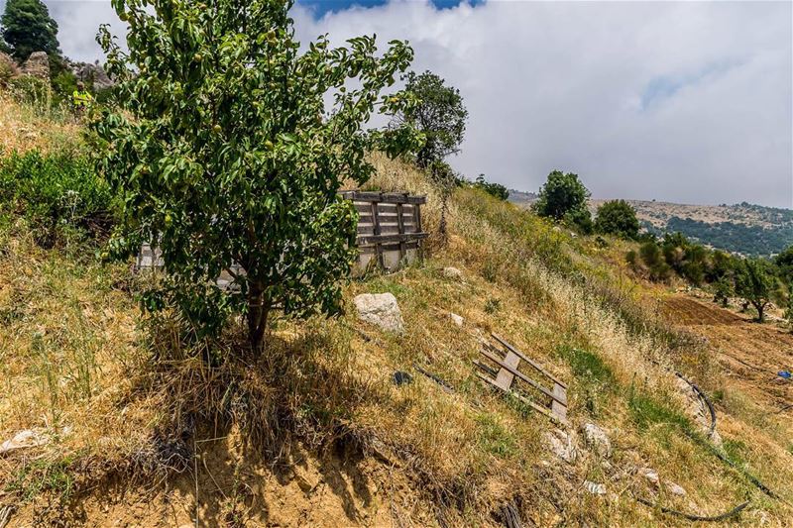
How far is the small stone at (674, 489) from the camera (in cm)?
437.5
